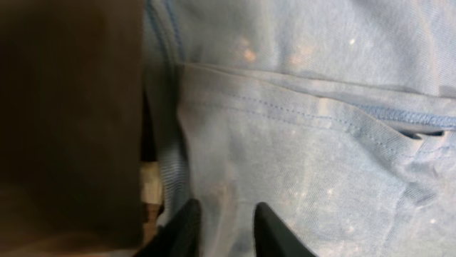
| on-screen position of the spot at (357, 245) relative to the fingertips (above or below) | below |
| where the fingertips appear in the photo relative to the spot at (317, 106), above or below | below |
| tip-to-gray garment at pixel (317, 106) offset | right: 44 mm / up: 33 mm / forward: 36 mm |
